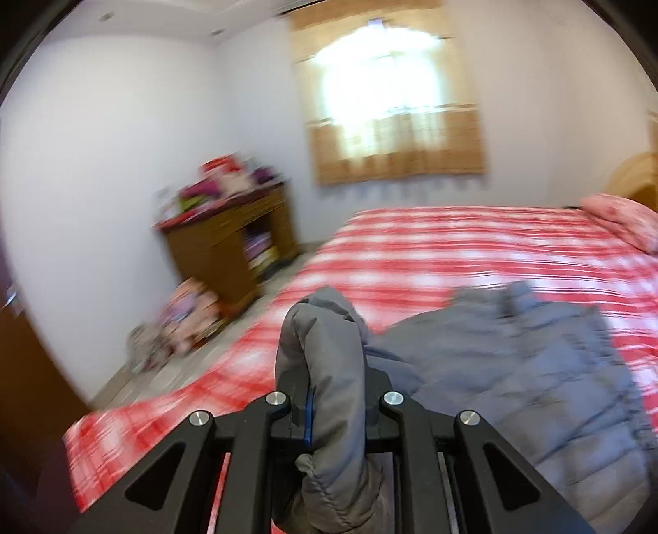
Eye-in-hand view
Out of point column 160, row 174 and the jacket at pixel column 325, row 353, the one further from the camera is point column 160, row 174.
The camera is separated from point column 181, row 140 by 1.63 m.
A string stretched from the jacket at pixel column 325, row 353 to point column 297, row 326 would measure 0.02 m.
